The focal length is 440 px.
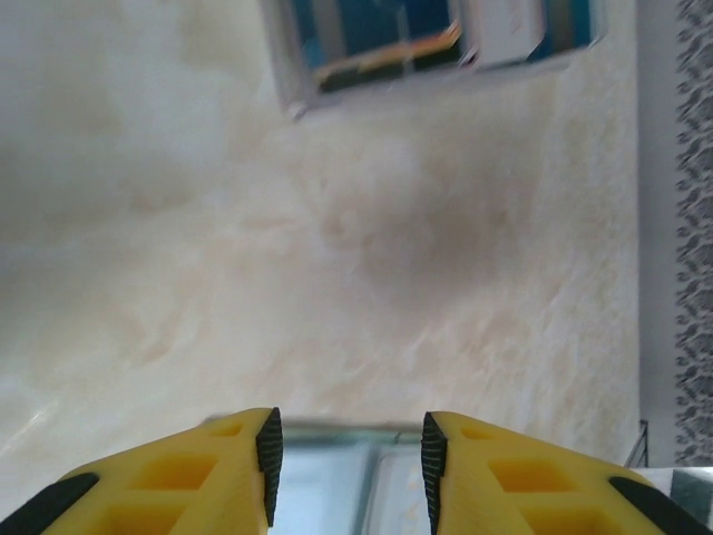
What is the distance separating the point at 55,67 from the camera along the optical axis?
4.46 inches

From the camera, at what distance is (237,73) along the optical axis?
0.151 metres

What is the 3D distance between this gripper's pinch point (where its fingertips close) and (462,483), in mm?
33

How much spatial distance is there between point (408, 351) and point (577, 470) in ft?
0.527

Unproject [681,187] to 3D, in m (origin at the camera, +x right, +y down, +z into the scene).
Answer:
(0.424, -0.107, 0.553)

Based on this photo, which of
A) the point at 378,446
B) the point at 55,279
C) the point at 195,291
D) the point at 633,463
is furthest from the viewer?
the point at 633,463

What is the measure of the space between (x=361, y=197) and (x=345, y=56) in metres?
0.061

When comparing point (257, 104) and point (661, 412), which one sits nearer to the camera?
point (257, 104)

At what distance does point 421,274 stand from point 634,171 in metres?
0.463

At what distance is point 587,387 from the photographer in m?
0.442

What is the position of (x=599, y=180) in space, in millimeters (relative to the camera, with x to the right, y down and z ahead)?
(256, -93, 444)

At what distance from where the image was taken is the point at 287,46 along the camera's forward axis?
16.4 centimetres

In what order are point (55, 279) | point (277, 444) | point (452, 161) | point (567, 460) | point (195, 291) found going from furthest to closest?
point (452, 161) → point (195, 291) → point (55, 279) → point (277, 444) → point (567, 460)

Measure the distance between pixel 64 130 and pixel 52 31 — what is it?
0.025 m

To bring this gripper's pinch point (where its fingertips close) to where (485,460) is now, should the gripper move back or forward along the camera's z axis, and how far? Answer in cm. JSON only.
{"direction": "back", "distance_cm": 2.6}

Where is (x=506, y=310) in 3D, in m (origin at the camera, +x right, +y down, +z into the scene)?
(0.109, 0.027, 0.302)

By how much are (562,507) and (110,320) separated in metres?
0.119

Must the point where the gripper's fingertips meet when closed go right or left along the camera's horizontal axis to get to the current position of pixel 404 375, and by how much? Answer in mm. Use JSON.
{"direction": "right", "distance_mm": 28}

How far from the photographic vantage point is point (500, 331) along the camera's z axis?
11.73 inches

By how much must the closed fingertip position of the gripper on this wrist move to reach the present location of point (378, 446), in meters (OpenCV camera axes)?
(0.013, 0.048, 0.111)

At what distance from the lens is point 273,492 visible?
3.48 inches

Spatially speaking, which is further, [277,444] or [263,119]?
[263,119]

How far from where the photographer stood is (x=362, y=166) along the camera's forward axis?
19.7 cm

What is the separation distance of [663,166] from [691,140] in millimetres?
39

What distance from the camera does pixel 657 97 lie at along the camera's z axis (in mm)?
548

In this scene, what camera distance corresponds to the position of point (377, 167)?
20.3 centimetres

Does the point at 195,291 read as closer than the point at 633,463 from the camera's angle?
Yes
